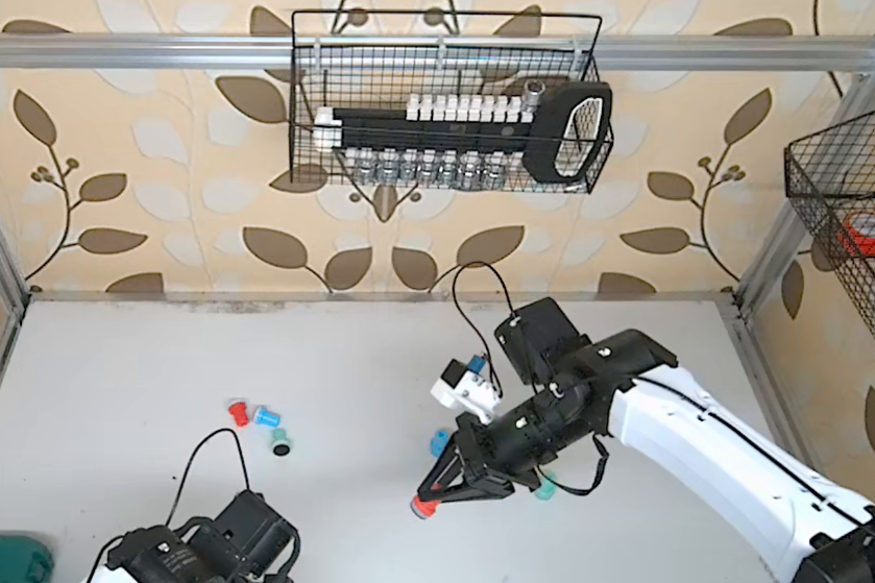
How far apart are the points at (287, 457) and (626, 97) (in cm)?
64.4
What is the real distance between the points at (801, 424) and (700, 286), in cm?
26.3
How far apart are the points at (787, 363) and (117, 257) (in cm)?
105.7
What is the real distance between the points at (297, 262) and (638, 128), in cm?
52.4
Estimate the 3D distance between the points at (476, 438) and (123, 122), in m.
0.650
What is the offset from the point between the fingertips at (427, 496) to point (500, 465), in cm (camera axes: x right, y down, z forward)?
6.1, -4.1, -7.1
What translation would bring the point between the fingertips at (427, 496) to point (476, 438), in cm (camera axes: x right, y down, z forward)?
3.7, -6.7, -7.6
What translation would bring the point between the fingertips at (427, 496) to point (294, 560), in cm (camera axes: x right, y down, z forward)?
-13.0, 3.4, -13.1
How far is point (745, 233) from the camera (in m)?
1.171
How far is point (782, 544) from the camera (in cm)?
49.1
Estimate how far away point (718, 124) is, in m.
1.030
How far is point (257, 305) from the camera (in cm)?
121.7
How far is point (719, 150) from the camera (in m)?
1.058
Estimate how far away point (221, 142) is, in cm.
103.9
